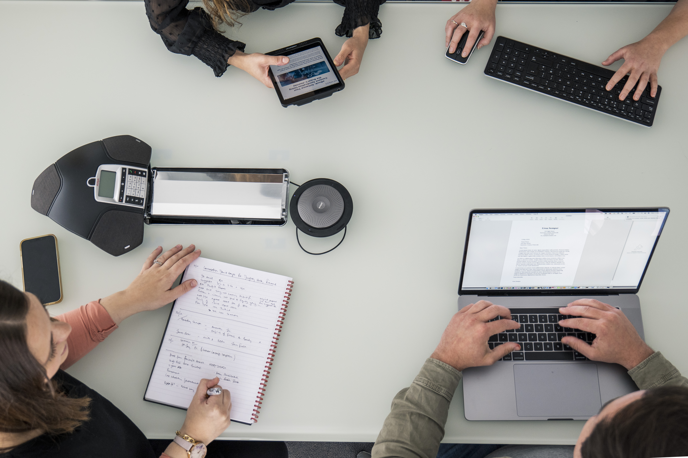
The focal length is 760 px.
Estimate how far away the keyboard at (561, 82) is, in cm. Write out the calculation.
Endpoints: (490, 54), (656, 108)
Actual span ≈ 38.5 cm
Span in pixels = √((656 - 490)² + (108 - 54)²) = 175 px
Depth = focal length × actual span / span in pixels = 760 × 38.5 / 175 = 167.2 cm
